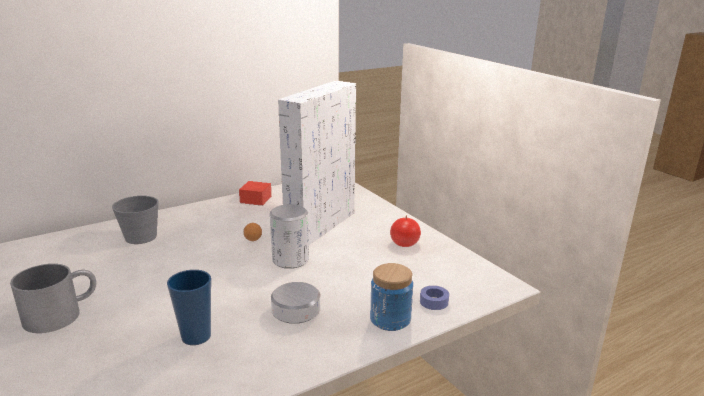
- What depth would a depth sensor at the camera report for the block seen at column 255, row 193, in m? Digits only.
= 1.41
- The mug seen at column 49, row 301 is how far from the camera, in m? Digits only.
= 0.93
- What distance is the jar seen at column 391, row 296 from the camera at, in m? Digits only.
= 0.92
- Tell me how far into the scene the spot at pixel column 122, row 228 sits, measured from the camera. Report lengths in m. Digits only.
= 1.21
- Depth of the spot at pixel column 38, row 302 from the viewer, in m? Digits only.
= 0.92
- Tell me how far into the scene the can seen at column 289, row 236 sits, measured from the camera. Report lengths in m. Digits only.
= 1.10
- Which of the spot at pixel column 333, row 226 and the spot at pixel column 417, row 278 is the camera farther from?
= spot at pixel column 333, row 226
